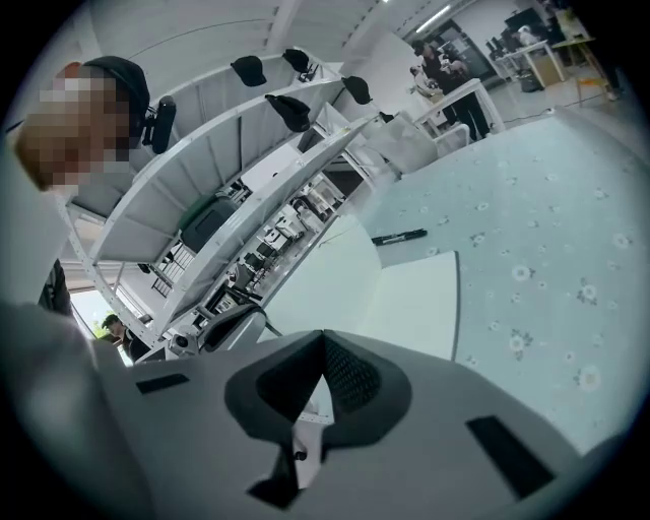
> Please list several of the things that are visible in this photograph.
Notebook, pen, caps, shelves, table, people
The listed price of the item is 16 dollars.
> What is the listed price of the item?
16 dollars
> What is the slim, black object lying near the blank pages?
A pen or marker
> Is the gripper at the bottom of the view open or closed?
The gripper appears to be open.
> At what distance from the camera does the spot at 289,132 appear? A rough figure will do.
about 116 cm
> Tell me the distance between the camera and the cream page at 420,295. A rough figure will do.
about 19 cm
